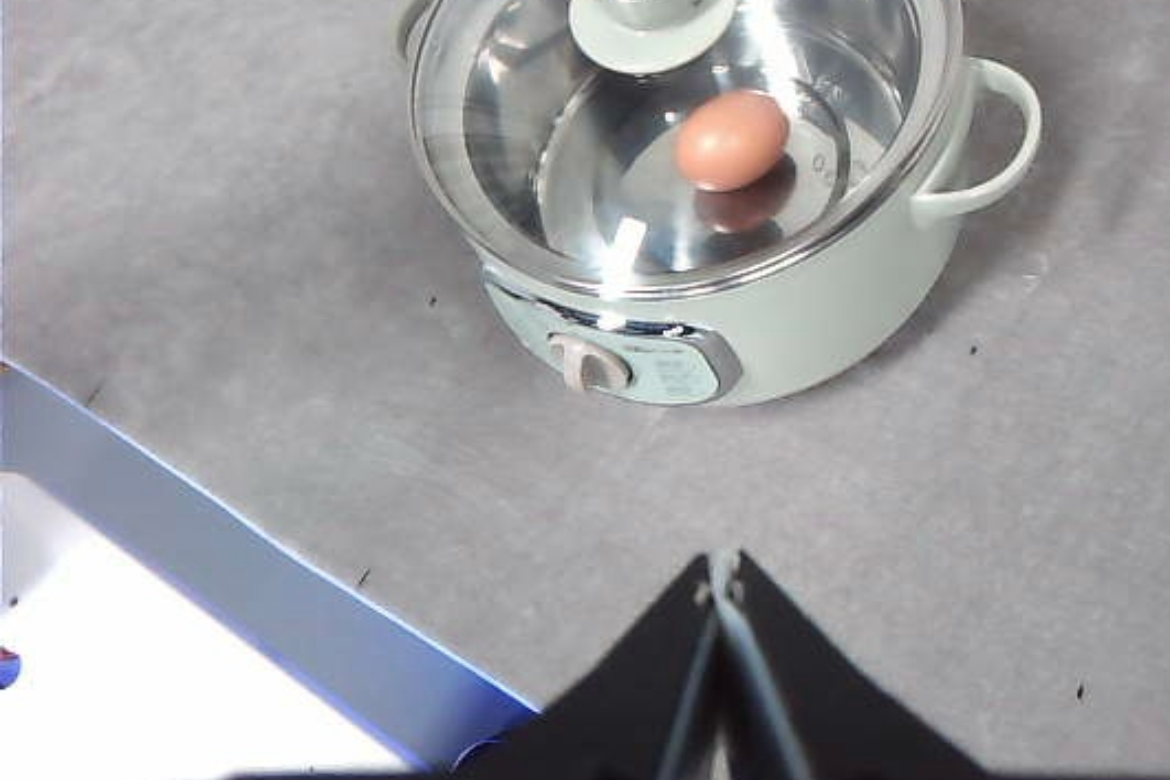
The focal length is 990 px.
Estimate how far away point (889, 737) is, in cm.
8.4
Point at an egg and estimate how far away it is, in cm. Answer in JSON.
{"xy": [732, 137], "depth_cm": 47.4}
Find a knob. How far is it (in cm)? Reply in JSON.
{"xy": [589, 366], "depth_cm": 43.1}
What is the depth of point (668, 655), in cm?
9.9
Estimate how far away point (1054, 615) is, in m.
0.442
